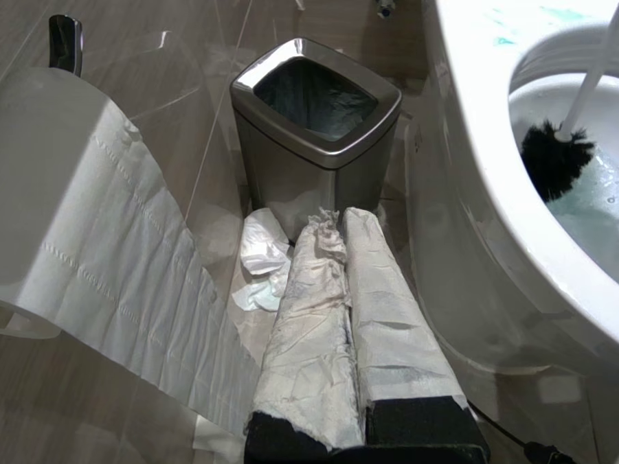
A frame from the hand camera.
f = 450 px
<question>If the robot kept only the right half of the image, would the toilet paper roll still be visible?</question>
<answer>no</answer>
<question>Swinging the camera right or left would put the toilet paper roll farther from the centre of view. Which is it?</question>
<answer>right</answer>
